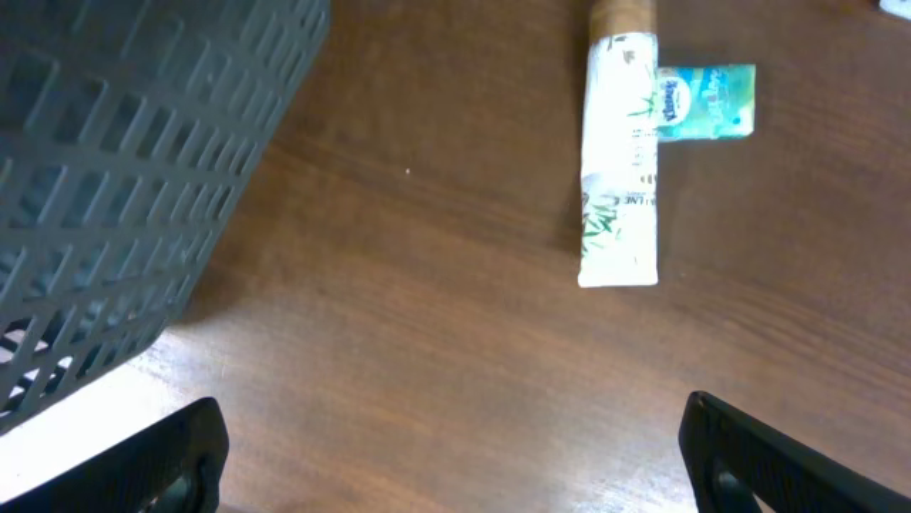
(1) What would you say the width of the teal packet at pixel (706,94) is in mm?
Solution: 71
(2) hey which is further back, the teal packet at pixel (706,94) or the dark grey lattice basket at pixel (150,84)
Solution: teal packet
